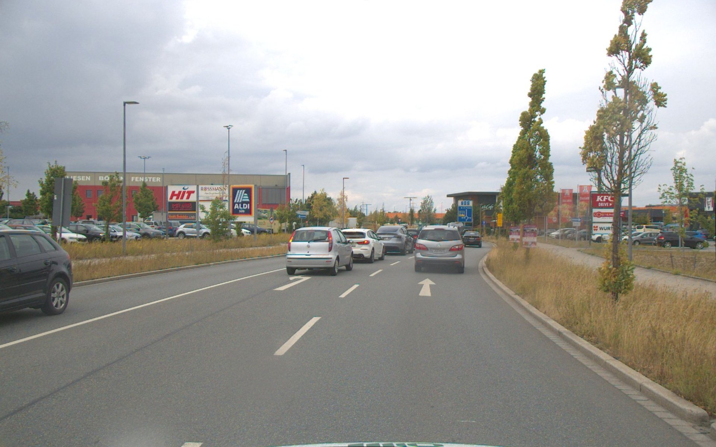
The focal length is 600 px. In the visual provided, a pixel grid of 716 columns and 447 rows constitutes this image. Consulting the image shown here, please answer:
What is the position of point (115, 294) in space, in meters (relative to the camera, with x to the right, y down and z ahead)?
(-5.70, 1.63, 13.82)

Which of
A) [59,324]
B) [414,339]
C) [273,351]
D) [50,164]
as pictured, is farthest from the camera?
[50,164]

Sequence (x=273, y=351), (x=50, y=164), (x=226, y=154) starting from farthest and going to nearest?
(x=226, y=154) → (x=50, y=164) → (x=273, y=351)

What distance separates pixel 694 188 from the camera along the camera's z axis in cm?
3222

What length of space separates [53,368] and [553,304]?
8031mm

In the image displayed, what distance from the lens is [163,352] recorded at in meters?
7.21

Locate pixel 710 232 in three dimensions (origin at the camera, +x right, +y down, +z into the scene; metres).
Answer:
(14.76, 0.52, 25.64)

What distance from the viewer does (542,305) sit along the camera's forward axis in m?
11.4

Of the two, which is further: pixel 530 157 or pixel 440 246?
pixel 530 157

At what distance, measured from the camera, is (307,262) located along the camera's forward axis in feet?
60.9

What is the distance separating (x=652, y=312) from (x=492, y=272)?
1175 centimetres

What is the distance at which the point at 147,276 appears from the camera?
19605 mm

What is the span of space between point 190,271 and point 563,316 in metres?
15.4

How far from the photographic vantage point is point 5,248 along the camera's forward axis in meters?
9.76

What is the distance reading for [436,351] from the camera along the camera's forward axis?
7499mm

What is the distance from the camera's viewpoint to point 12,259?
9121mm

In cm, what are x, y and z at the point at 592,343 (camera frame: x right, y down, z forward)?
(291, 151, 769)

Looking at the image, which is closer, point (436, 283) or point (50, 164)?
point (436, 283)

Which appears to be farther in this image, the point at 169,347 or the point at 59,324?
the point at 59,324

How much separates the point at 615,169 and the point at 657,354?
494 cm

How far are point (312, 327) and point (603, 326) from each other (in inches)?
162

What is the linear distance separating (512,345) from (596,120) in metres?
4.91

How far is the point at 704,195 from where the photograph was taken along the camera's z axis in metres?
32.1
